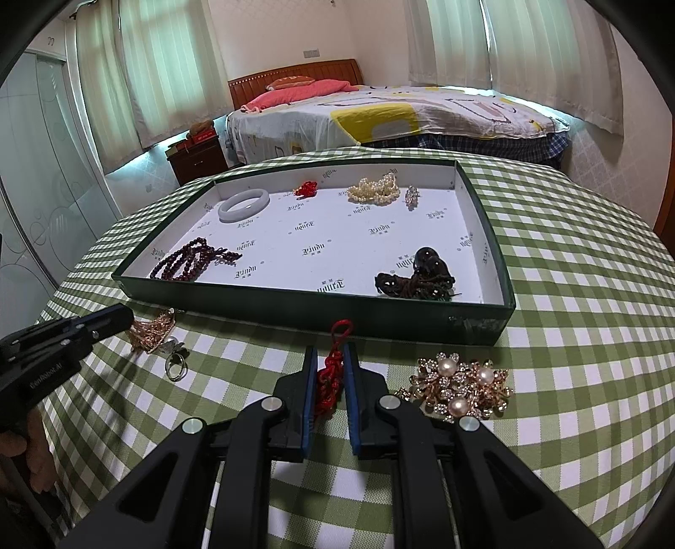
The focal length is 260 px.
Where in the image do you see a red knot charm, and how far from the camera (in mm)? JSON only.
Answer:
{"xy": [331, 376], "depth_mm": 116}

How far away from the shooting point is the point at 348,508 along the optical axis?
82 millimetres

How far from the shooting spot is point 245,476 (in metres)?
0.046

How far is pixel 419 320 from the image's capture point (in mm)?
121

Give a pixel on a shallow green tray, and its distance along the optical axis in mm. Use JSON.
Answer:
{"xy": [321, 313], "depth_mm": 137}

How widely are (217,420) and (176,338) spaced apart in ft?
0.226

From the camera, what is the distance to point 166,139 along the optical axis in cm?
168.3

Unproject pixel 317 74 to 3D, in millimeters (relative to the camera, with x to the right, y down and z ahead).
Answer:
(-120, -2173, 1931)

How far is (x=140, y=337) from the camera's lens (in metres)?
0.167

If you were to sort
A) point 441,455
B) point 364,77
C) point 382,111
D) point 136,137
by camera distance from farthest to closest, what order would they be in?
point 364,77 > point 136,137 > point 382,111 > point 441,455

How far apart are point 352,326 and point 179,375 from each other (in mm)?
119

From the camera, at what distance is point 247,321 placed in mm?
171

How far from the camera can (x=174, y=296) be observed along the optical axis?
0.176 m

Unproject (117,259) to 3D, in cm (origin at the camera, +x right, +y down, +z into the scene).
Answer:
(-33.9, -4.9, 31.0)

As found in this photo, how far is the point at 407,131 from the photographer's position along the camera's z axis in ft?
1.665

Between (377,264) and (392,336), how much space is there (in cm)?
6.5

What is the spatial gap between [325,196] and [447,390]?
0.805ft

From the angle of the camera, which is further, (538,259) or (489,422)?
(538,259)

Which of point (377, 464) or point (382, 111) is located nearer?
point (377, 464)
